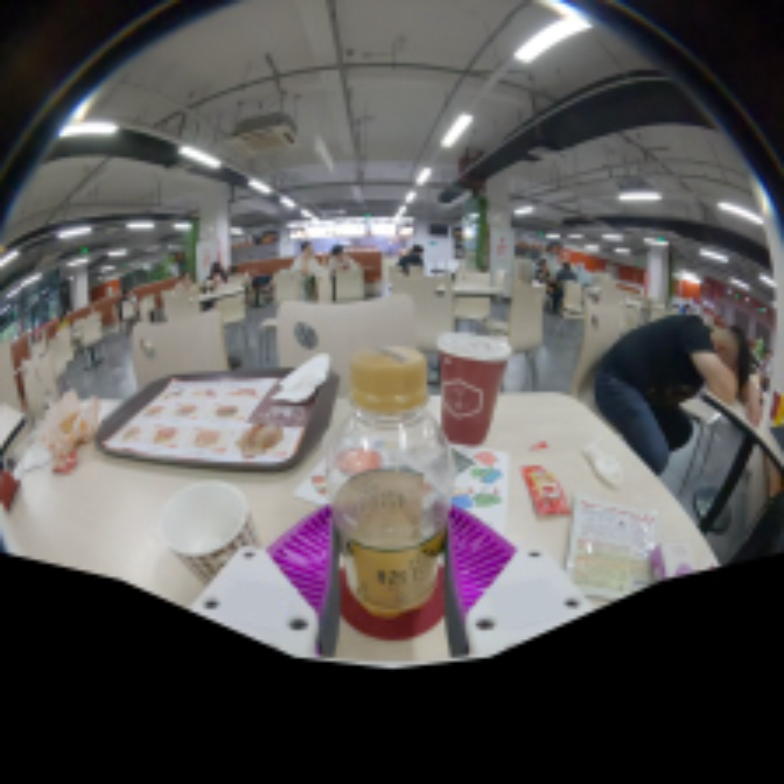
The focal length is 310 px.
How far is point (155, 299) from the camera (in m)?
4.896
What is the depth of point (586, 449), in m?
0.344
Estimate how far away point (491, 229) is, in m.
5.770
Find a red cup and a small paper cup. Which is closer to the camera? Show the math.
Red cup: at (474, 379), depth ≈ 32.9 cm
Small paper cup: at (208, 526), depth ≈ 20.6 cm
Depths: 20.6 < 32.9
Answer: small paper cup
